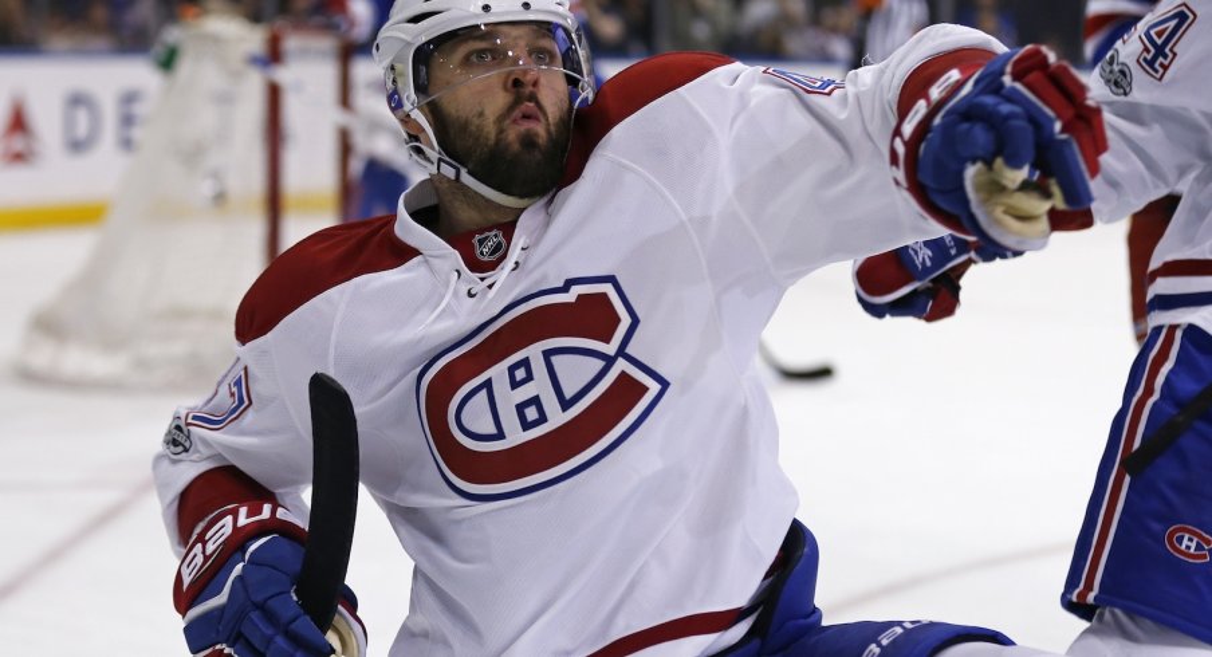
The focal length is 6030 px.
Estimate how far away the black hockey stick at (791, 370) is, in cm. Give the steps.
Opposite edges: (759, 351), (834, 375)
Physical size ≈ 16.3 cm
Apparent size = √((834 - 759)² + (375 - 351)²) = 79 px
Depth = focal length · physical size / apparent size = 6030 · 16.3 / 79 = 1244.2 cm
